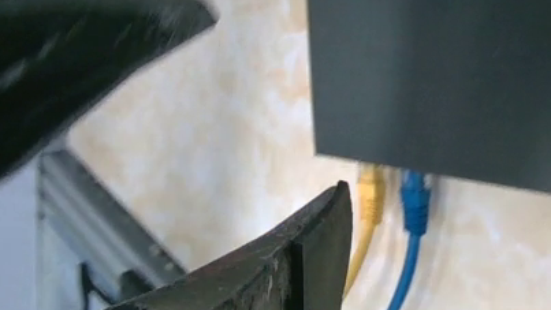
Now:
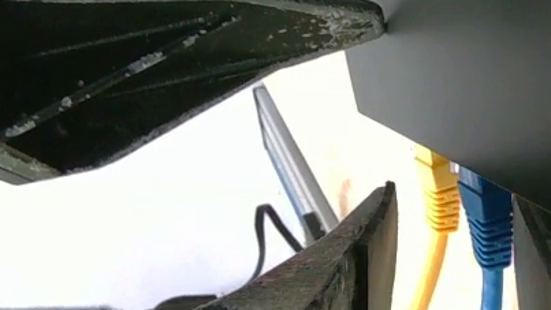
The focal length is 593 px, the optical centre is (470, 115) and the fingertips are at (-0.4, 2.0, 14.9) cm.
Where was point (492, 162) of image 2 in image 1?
[444, 165]
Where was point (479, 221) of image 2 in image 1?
[415, 208]
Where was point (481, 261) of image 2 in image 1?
[412, 233]
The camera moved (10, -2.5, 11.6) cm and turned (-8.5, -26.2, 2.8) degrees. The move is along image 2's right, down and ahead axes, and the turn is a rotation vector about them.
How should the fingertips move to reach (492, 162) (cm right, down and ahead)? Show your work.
Same point in image 1: (444, 165)
Lens distortion: small
With the camera's turn undone = (444, 165) rotated by (8.5, 26.2, -2.8) degrees = (731, 70)
Disparity in x = 731 − 492 = 239 px
Pixels from centre = 731 − 470 = 261 px
Depth = (focal length × move right − pixels from centre × move ahead) / disparity = (593 × 10 − 261 × 11.6) / 239 = (5930 − 3027.6) / 239 = 2902.4 / 239 = 12.1 cm
Right of the camera = (x − centre x) × depth / focal length = (492 − 470) × 12.1 / 593 = 0.4 cm
Down from the camera = (y − centre y) × depth / focal length = (162 − 115) × 12.1 / 593 = 1.0 cm
From the fingertips = (right, down, depth) − fingertips = (0.4, 1.0, 12.1) − (-0.4, 2.0, 14.9) = (0.8, -1.0, -2.8) cm
Is that point where the fingertips would close? no
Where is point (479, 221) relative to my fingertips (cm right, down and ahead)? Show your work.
Same point in image 1: (415, 208)
Lens distortion: small
With the camera's turn undone = (415, 208) rotated by (8.5, 26.2, -2.8) degrees = (699, 117)
Disparity in x = 699 − 479 = 220 px
Pixels from centre = 699 − 470 = 229 px
Depth = (focal length × move right − pixels from centre × move ahead) / disparity = (593 × 10 − 229 × 11.6) / 220 = (5930 − 2656.4) / 220 = 3273.6 / 220 = 14.9 cm
Right of the camera = (x − centre x) × depth / focal length = (479 − 470) × 14.9 / 593 = 0.2 cm
Down from the camera = (y − centre y) × depth / focal length = (221 − 115) × 14.9 / 593 = 2.7 cm
From the fingertips = (right, down, depth) − fingertips = (0.2, 2.7, 14.9) − (-0.4, 2.0, 14.9) = (0.6, 0.7, 0.0) cm
Is that point where the fingertips would close? yes
